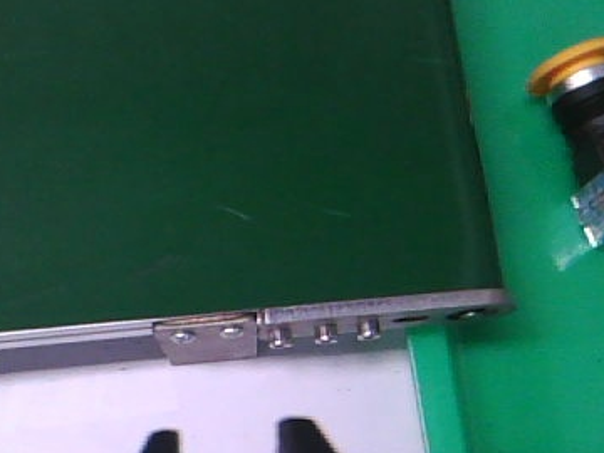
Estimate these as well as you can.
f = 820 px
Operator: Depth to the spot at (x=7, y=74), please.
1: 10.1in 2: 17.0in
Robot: 1
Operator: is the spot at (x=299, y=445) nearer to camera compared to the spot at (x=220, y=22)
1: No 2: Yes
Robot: 2
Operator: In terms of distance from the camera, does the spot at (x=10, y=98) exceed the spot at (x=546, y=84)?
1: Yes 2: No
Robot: 2
